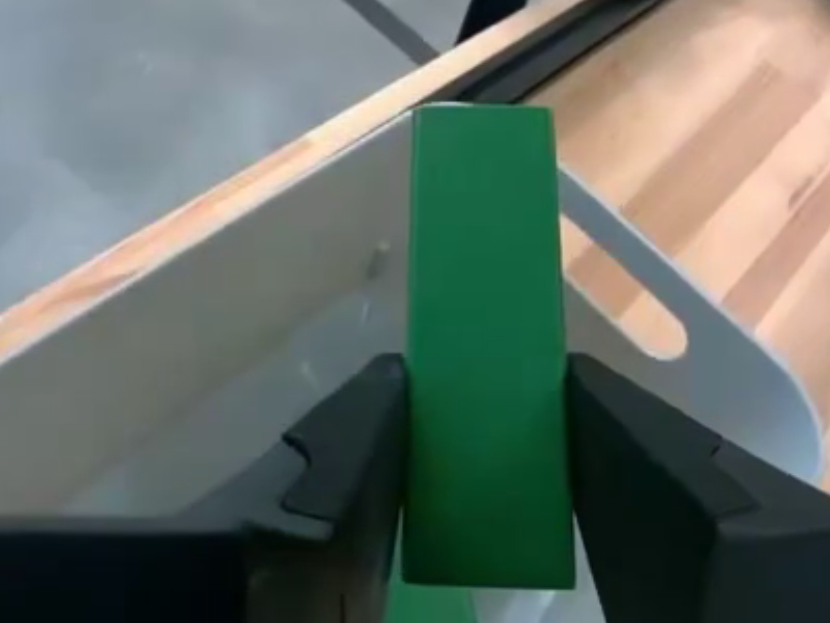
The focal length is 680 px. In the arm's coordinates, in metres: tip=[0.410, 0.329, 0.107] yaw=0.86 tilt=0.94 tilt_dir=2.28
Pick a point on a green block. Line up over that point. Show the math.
Green block: pixel (490, 538)
Spot straight below the gripper: (489, 389)
Gap right in the picture ≈ -0.003 m
Gap up in the picture ≈ -0.025 m
Picture right, in the arm's axes = (cos(yaw), sin(yaw)) = (cos(0.86), sin(0.86)) = (0.652, 0.758)
Picture up, in the arm's axes = (-sin(yaw), cos(yaw)) = (-0.758, 0.652)
Move = gap right × picture right + gap up × picture up = -0.003 × (0.652, 0.758) + (-0.025) × (-0.758, 0.652) = (0.017, -0.019) m
Target = tip + move = (0.410, 0.329) + (0.017, -0.019) = (0.427, 0.310) m
Length of the move = √(0.017² + (-0.019)²) = 0.025 m
Already lined up (within 0.02 m)? 0.025 ≥ 0.02, so no
